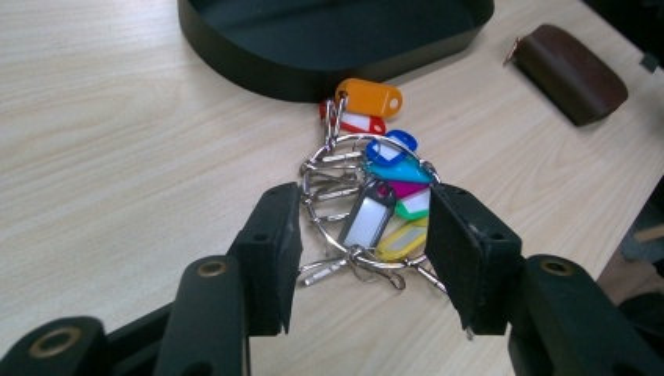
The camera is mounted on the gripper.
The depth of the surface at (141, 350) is 6.4 centimeters.
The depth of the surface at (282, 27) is 25.4 centimeters.
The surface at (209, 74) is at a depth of 21.3 centimeters.
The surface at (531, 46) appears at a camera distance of 31.3 centimeters.
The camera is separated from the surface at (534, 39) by 31.4 centimeters.
